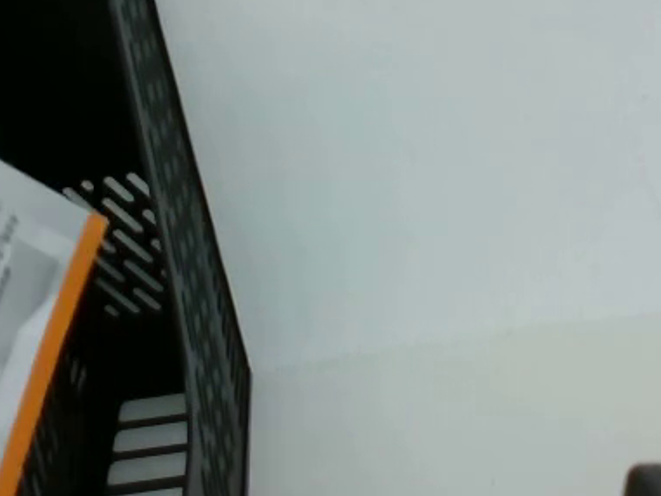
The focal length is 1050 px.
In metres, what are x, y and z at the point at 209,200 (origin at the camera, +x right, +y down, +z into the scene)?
(-0.059, -0.023, 0.508)

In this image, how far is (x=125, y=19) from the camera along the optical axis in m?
0.381

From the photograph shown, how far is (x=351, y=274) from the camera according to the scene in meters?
0.541

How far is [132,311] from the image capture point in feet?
1.782

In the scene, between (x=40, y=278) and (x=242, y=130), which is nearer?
(x=40, y=278)

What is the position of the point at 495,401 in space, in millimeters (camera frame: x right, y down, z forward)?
(82, 77, 532)

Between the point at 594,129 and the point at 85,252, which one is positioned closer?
the point at 85,252

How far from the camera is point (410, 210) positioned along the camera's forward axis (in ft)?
1.708

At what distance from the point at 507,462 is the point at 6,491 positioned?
249 millimetres

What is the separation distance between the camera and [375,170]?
505 millimetres

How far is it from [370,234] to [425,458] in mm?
113

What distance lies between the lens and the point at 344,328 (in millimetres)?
562

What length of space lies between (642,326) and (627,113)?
0.126 meters

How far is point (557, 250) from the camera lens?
0.540m

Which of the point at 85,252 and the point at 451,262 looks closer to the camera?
the point at 85,252

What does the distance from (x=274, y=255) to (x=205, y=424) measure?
12.6 centimetres

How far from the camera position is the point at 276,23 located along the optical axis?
1.501 feet

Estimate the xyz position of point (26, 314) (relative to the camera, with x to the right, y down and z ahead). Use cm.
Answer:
(-10.6, 2.3, 36.2)

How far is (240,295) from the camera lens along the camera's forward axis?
21.43 inches

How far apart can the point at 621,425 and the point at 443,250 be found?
119 millimetres

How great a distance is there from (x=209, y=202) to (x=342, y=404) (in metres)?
0.128
